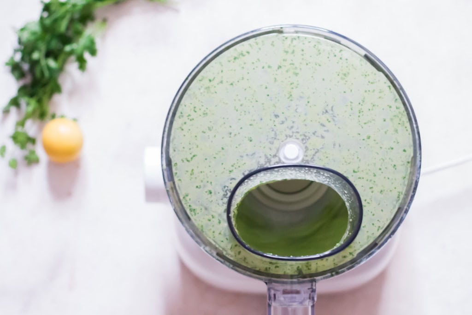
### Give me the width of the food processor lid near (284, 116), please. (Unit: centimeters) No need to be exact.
Approximately 21 centimeters.

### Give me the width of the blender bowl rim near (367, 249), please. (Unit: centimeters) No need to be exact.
Approximately 22 centimeters.

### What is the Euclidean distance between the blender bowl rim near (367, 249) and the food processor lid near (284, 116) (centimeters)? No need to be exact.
13 centimeters

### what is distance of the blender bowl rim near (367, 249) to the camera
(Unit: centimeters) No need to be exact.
Somewhere near 67 centimeters.

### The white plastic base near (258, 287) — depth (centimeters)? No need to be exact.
Maybe 76 centimeters.

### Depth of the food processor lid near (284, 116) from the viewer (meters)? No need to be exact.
I'd say 0.68 meters.

